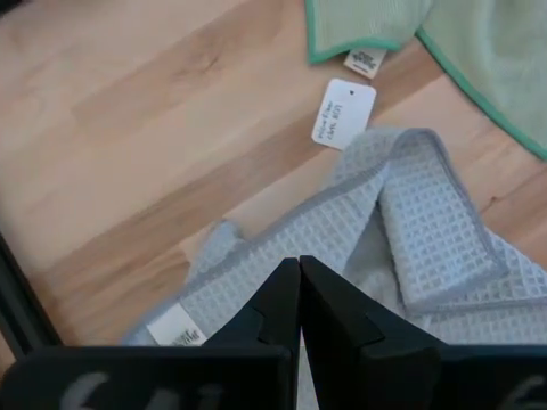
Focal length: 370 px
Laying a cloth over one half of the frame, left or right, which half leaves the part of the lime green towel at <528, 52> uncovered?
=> left
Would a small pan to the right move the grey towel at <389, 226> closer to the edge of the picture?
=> no
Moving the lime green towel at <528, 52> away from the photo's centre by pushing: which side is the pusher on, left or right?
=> left
